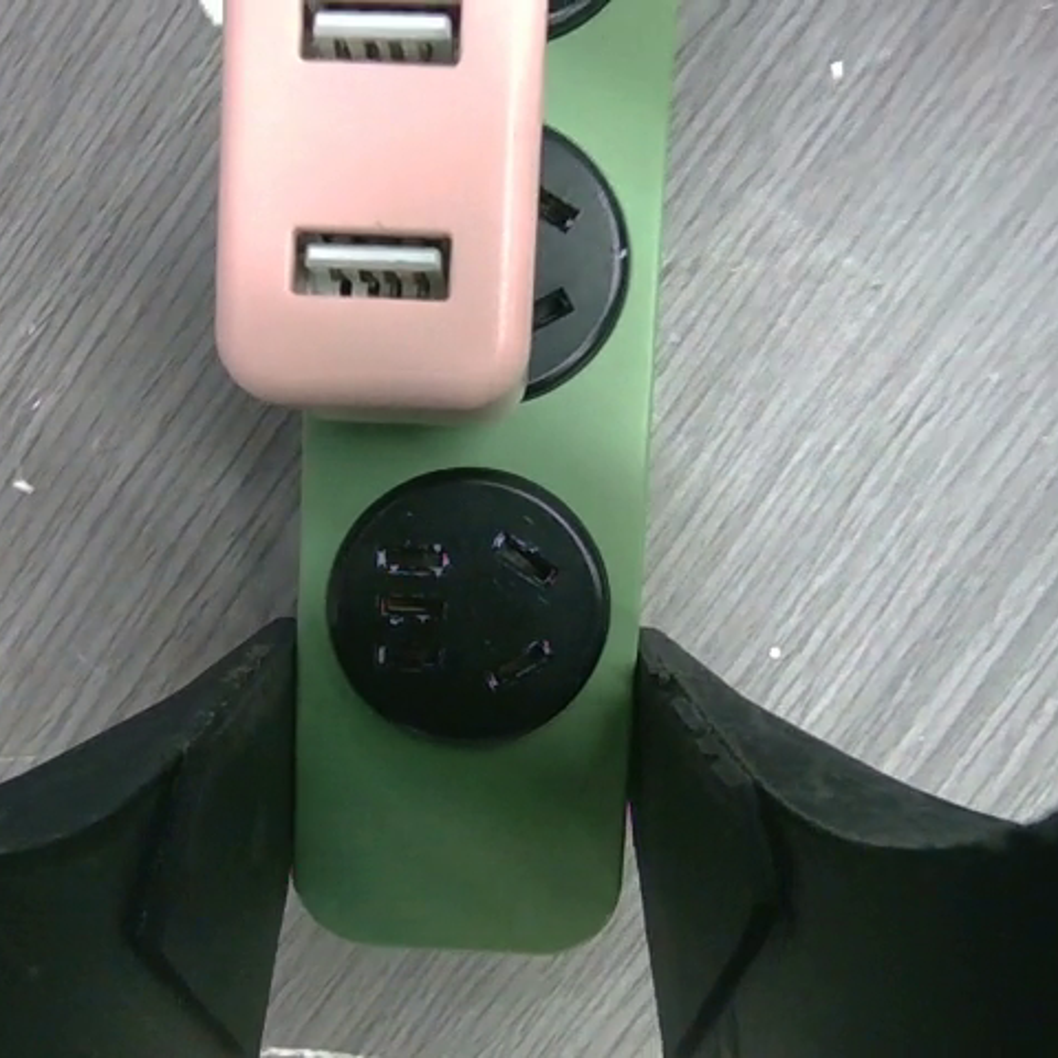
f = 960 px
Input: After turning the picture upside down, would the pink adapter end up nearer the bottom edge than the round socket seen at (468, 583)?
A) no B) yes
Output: B)
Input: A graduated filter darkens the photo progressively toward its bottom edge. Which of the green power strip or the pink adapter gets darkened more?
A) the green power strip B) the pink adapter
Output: A)
